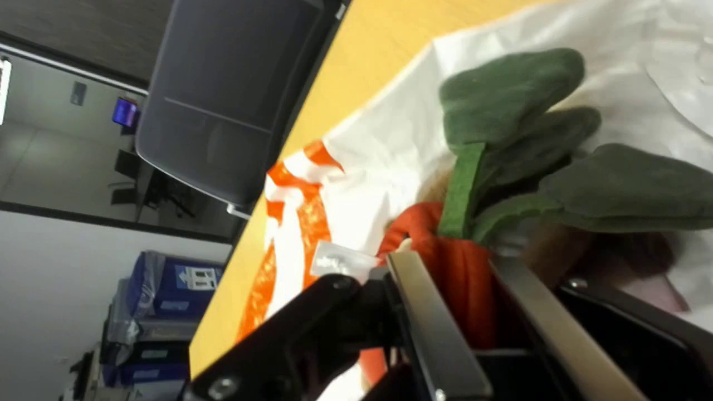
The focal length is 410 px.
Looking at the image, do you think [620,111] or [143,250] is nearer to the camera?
[620,111]

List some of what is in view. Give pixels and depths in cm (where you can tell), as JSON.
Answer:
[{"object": "green leaf", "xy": [618, 190]}, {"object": "red plush", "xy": [465, 281], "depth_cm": 12.5}]

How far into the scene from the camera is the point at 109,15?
107.26 inches

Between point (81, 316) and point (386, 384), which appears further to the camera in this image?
point (81, 316)

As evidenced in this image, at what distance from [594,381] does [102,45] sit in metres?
3.47

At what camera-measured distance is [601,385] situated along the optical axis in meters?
0.07

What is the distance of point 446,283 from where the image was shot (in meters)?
0.12

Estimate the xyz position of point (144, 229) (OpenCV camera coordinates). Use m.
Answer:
(-1.971, 0.246, 3.774)

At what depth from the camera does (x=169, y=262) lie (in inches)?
155.04

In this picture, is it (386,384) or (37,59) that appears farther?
(37,59)

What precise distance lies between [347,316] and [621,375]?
0.206 ft

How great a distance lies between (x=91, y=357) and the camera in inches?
167.93

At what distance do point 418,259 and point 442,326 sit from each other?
0.04 metres

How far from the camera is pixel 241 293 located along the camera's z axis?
27.53 inches

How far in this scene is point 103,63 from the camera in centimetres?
288.3

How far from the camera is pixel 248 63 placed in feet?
2.91

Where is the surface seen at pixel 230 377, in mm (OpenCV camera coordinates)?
(-25, 35, 81)

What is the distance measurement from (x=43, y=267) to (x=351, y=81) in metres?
4.12
